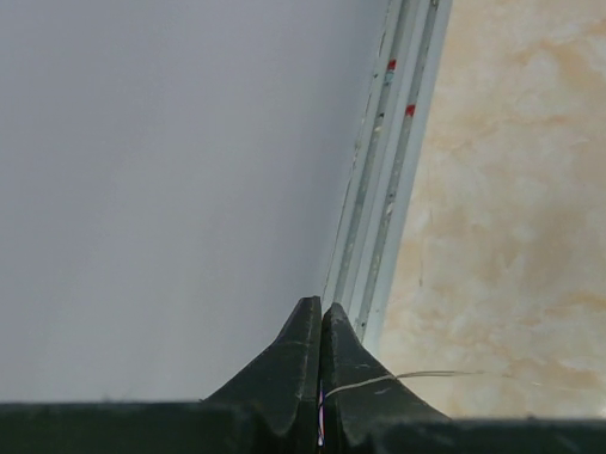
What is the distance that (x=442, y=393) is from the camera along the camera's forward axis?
1.193 feet

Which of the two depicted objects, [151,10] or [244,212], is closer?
[151,10]

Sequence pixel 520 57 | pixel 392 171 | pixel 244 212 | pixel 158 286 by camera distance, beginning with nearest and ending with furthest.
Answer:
pixel 158 286, pixel 244 212, pixel 520 57, pixel 392 171

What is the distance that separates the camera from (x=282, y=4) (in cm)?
35.8

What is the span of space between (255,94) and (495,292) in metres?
0.216

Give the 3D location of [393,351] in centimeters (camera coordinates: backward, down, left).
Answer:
(-38.7, 9.5, -6.9)

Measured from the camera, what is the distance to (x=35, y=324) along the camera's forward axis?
0.234 m

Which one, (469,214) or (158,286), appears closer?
(158,286)

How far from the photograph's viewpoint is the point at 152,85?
272 mm

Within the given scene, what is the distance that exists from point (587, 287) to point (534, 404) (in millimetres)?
86

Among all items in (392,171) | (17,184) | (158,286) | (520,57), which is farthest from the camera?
(392,171)

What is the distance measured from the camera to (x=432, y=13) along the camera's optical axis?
45.5cm

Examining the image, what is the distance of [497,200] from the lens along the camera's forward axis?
1.233ft

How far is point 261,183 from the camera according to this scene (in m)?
0.369

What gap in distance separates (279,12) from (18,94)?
0.197m

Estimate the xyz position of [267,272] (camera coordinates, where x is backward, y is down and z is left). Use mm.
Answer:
(-396, 35, 27)

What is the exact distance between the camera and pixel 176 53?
0.282m

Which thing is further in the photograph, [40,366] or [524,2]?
[524,2]

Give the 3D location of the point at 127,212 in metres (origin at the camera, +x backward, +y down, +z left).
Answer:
(-0.270, -0.007, 0.091)

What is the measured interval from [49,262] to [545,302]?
11.95 inches

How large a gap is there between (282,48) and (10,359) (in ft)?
0.842

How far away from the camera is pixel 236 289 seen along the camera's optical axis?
363 millimetres

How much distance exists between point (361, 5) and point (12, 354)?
38.1cm
